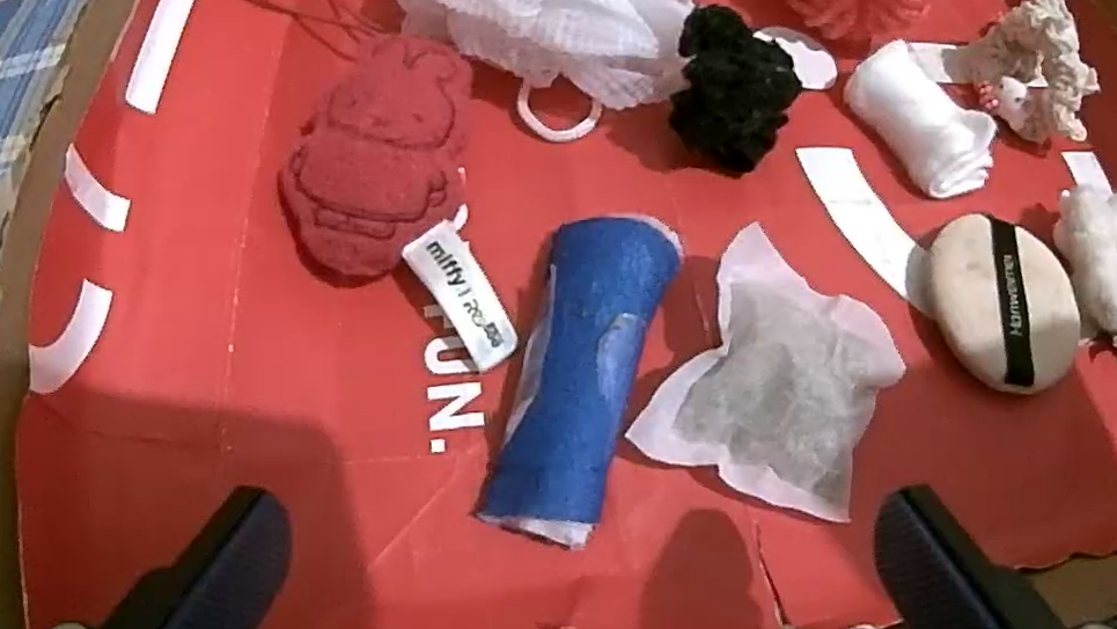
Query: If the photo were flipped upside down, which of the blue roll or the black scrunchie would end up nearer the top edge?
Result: The blue roll.
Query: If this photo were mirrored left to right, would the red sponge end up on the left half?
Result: No.
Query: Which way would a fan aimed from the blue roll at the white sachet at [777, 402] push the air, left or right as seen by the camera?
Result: Right.
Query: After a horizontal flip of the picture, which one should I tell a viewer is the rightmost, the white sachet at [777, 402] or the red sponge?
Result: The red sponge.
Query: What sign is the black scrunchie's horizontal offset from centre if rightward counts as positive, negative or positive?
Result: Positive.
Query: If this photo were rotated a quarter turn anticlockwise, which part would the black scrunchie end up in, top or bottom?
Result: Top.
